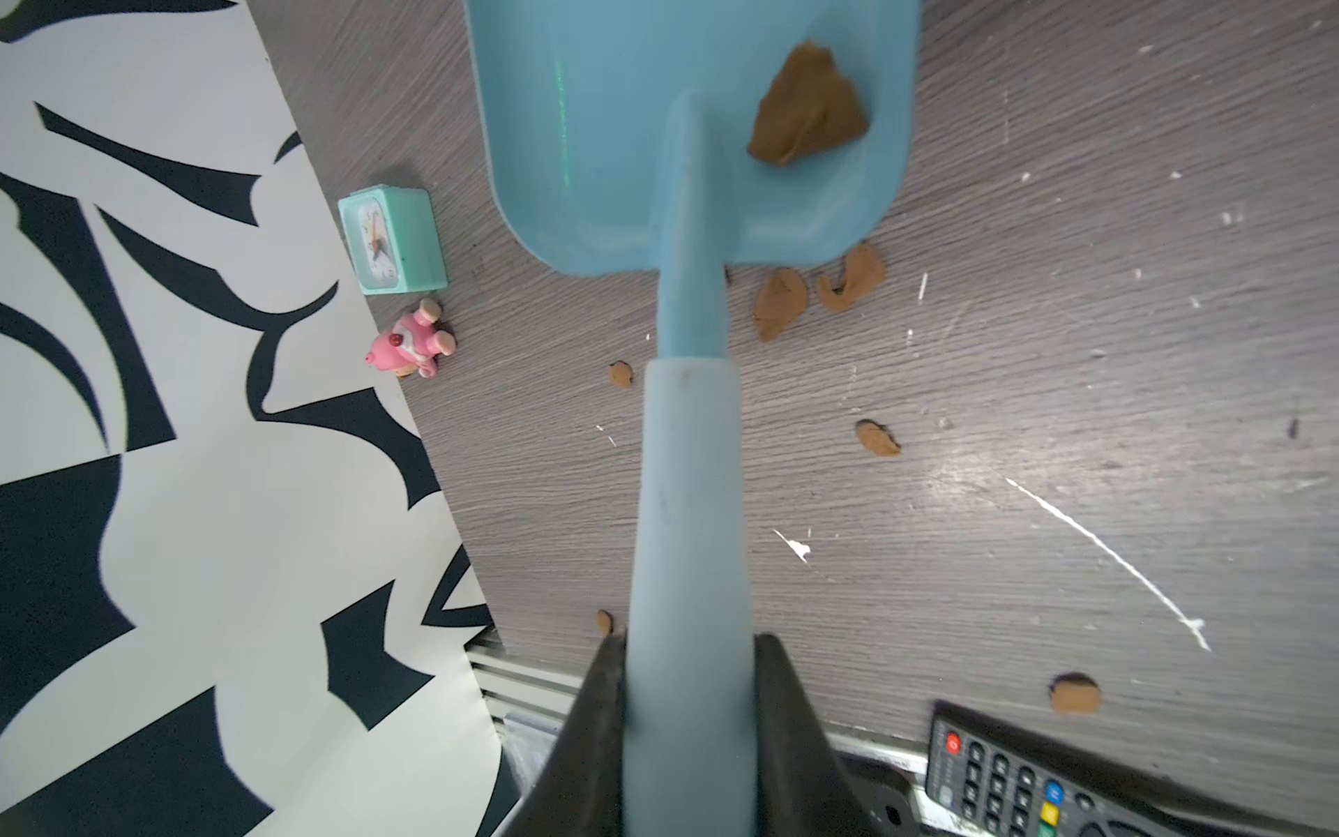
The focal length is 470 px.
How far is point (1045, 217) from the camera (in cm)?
14.8
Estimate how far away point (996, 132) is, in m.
0.15
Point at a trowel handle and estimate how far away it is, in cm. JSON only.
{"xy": [690, 751], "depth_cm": 6.5}
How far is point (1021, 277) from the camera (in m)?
0.15
